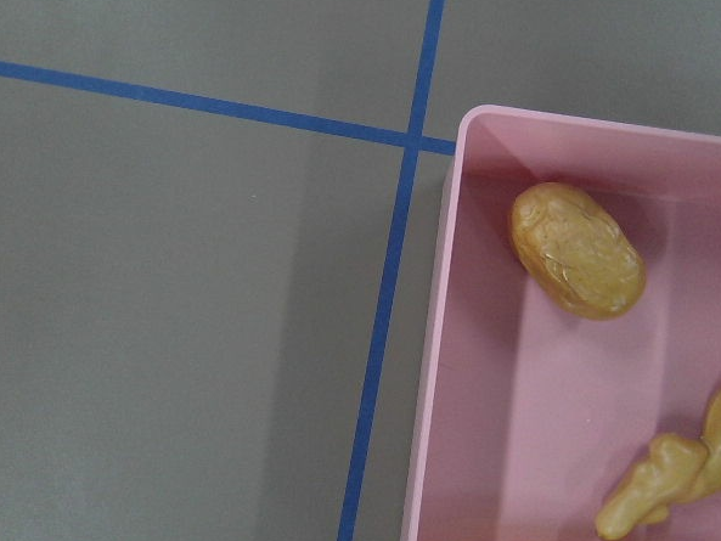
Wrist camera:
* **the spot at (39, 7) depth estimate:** 392 millimetres
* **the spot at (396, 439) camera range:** 378 millimetres
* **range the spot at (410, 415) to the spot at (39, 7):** 380 millimetres
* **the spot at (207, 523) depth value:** 374 millimetres
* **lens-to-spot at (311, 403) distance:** 379 millimetres
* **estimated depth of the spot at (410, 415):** 379 millimetres
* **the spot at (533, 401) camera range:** 377 millimetres
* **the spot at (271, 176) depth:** 387 millimetres
